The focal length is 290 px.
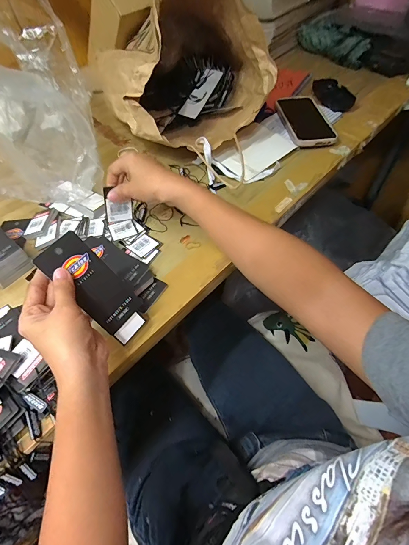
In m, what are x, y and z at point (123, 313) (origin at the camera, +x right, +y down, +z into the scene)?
(-0.089, 0.045, 0.325)

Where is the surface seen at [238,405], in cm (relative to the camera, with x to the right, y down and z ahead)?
(5.6, 22.2, 49.1)

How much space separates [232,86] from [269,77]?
14.9 cm

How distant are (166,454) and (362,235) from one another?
0.97 metres

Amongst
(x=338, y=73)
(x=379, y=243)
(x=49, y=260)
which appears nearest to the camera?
(x=49, y=260)

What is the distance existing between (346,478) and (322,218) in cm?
98.7

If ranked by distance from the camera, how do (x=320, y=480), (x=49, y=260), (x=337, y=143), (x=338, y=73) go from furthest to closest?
(x=338, y=73) → (x=337, y=143) → (x=49, y=260) → (x=320, y=480)

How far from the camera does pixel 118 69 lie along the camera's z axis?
457 mm

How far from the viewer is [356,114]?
58.2cm

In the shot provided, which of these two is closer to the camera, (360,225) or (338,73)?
(338,73)

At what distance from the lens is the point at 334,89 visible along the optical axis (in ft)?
2.02

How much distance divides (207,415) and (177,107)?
0.59 metres

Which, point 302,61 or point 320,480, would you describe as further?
point 302,61

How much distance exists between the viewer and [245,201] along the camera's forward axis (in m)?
0.46

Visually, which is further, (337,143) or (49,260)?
(337,143)

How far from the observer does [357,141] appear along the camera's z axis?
536 millimetres

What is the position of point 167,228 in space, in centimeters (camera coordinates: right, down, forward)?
(-5.5, -6.6, 44.2)

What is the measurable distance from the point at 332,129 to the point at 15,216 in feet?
1.86

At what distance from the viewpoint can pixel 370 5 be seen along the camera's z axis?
729mm

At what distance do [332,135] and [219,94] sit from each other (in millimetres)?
242

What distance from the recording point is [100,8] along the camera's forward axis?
21.49 inches

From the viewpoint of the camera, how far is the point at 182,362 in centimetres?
62.5

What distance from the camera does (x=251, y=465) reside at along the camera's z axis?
1.254ft
